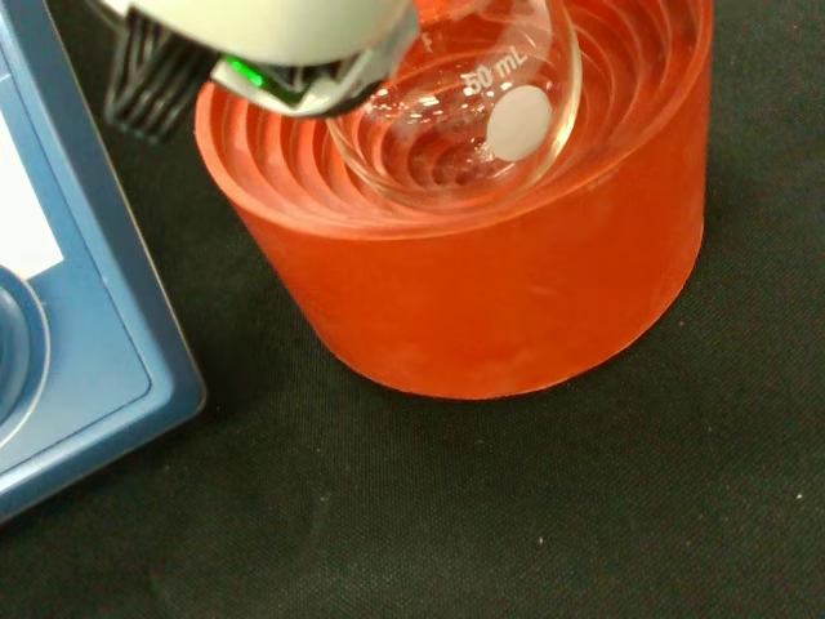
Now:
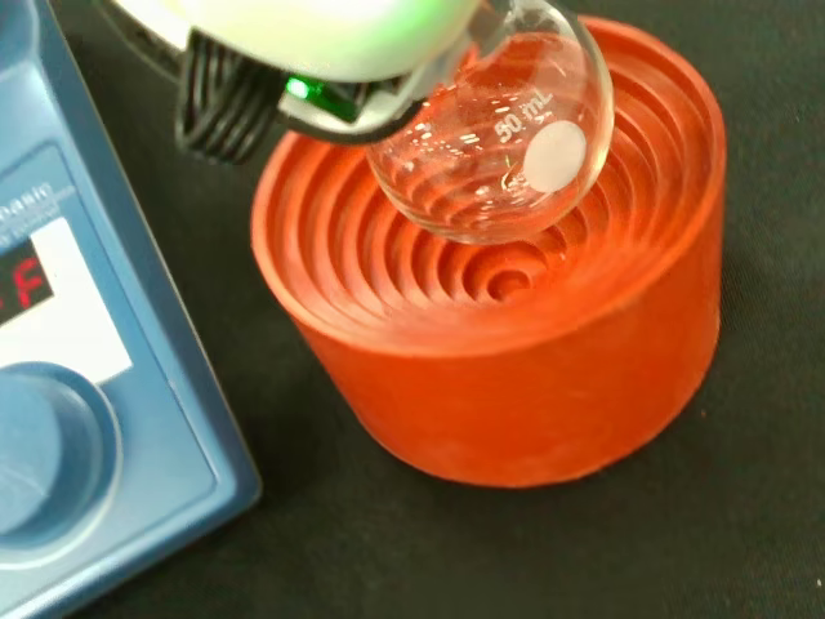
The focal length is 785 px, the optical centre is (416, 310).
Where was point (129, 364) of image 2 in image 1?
[61, 259]
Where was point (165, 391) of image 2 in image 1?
[99, 287]
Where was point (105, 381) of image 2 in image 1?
[35, 277]
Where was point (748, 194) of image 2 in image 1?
[738, 99]
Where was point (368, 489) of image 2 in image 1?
[322, 403]
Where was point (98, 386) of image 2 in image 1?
[28, 282]
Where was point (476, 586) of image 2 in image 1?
[432, 500]
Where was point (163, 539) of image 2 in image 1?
[93, 444]
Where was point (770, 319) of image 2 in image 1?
[756, 227]
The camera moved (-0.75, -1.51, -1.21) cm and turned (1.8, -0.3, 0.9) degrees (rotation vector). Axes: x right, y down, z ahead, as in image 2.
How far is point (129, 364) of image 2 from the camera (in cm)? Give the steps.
Match in image 1: (61, 259)
Lens distortion: small
Without the rotation = (61, 259) rotated by (-1.8, 0.3, -0.9) degrees = (66, 289)
Disparity in y = 289 - 364 = -75 px
Pixels from centre = 289 - 310 = -21 px
Depth = (focal length * move down - pixels from centre * move ahead) / disparity = (785 * (-1.51) - (-21) * (-1.21)) / (-75) = (-1185.35 - 25.41) / (-75) = -1210.76 / (-75) = 16.1 cm
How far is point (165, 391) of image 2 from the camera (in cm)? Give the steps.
Match in image 1: (99, 287)
Lens distortion: small
Without the rotation = (99, 287) rotated by (-1.8, 0.3, -0.9) degrees = (104, 317)
Disparity in y = 317 - 391 = -74 px
Pixels from centre = 317 - 310 = 7 px
Depth = (focal length * move down - pixels from centre * move ahead) / disparity = (785 * (-1.51) - 7 * (-1.21)) / (-74) = (-1185.35 - (-8.47)) / (-74) = -1176.88 / (-74) = 15.9 cm
